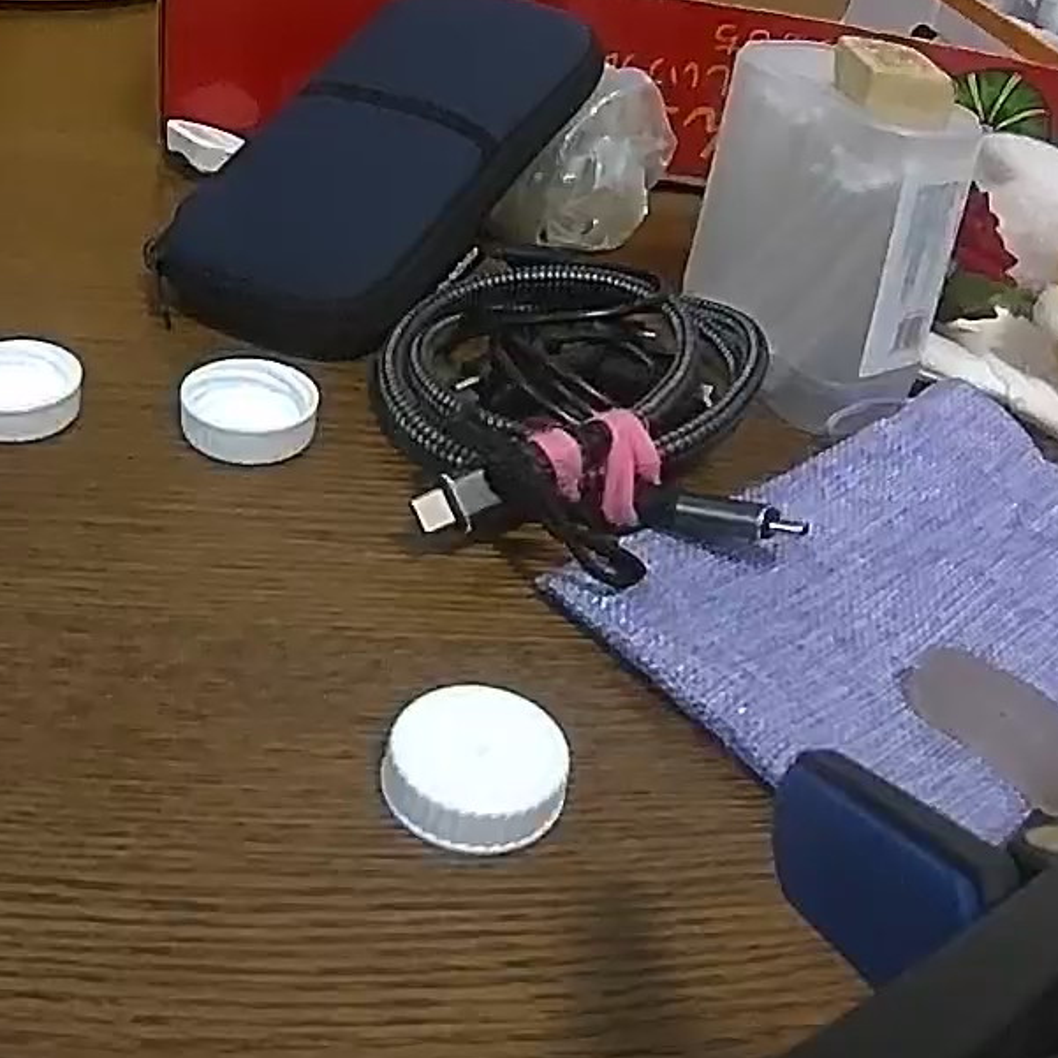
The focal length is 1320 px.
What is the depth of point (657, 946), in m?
0.183
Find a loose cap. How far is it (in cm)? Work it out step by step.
Location: (477, 766)
Edges: (382, 747), (565, 793)
Size in the image = sqrt((565 - 382)^2 + (793 - 747)^2) = 189 px
Real size ≈ 2.9 cm
Distance = focal length * real size / size in the image = 1320 * 2.9 / 189 = 20.3 cm
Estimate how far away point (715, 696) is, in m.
0.221
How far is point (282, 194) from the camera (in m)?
0.328
